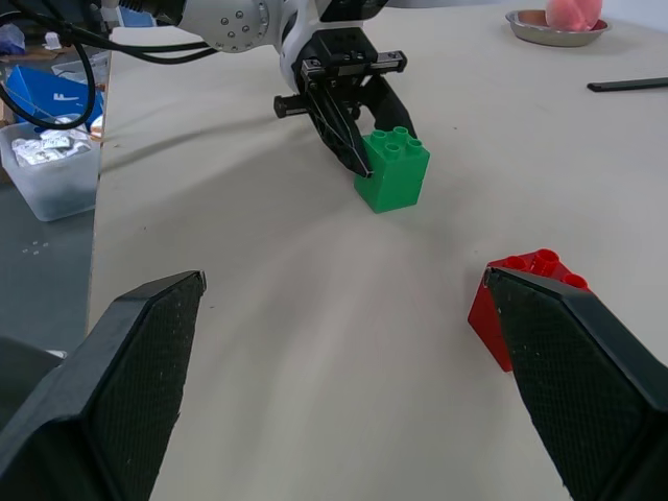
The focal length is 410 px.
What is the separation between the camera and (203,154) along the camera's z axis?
321 mm

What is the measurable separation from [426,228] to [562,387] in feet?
0.61

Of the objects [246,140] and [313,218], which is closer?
[313,218]

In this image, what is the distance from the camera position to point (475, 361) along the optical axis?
0.594 ft

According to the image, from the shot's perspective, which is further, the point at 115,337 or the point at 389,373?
the point at 389,373

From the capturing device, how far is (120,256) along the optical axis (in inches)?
9.27

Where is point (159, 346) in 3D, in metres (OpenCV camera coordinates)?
(-0.031, 0.018, 0.075)

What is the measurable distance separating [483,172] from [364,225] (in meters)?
0.11

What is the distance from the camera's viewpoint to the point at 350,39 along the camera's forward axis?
28.1 cm

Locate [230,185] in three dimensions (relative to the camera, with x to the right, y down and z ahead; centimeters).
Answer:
(-6.8, -4.5, 28.9)

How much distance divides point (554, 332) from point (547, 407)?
15 mm

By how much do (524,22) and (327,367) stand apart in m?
0.67

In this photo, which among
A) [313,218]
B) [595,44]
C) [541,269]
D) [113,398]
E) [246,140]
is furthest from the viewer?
[595,44]

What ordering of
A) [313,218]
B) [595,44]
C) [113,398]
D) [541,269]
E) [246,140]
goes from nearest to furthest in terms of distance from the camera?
1. [113,398]
2. [541,269]
3. [313,218]
4. [246,140]
5. [595,44]

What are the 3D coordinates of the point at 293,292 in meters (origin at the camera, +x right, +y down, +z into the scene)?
(-0.017, 0.022, 0.213)

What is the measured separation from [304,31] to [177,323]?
0.25 m

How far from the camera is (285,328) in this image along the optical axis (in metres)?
0.20

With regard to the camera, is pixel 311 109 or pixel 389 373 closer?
pixel 389 373

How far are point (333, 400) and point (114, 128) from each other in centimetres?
30.8

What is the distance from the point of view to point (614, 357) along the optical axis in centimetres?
6.2

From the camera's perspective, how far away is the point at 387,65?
29.0 cm

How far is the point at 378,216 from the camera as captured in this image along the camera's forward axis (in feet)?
0.86

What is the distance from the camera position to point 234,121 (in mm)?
364
